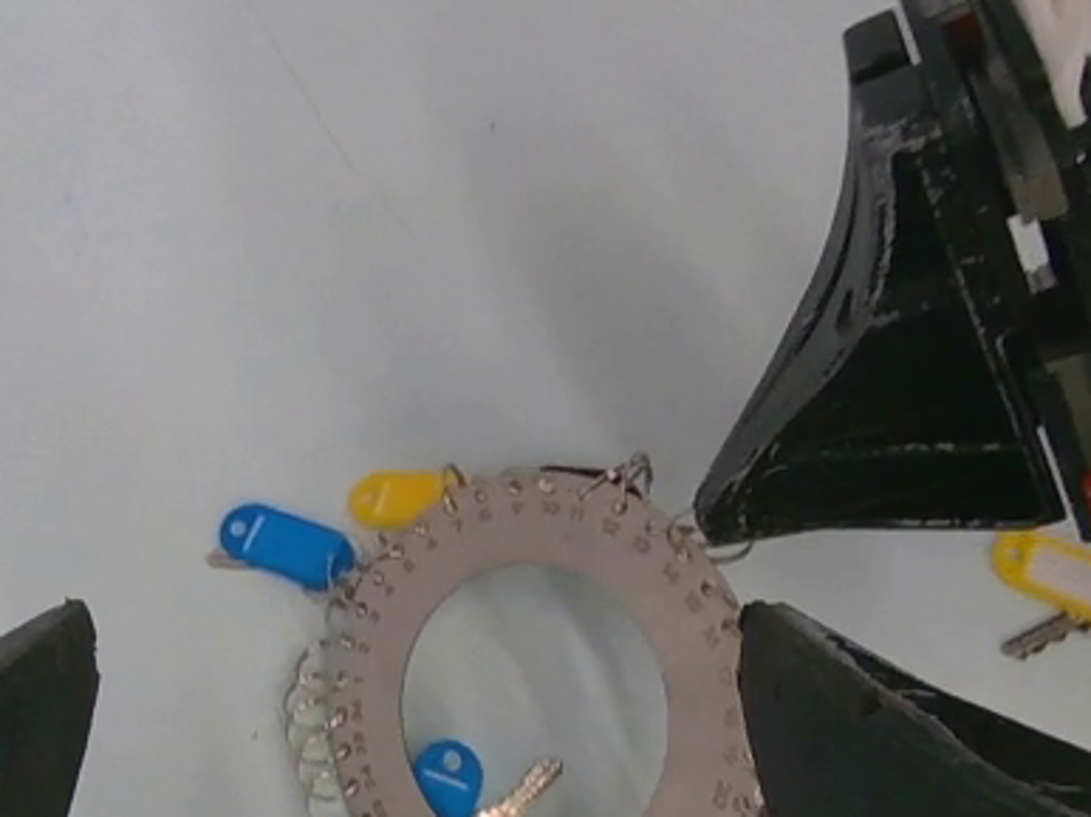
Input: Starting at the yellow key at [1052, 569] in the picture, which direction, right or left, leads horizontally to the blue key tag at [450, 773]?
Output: Left
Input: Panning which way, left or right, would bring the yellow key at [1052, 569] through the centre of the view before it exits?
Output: Right
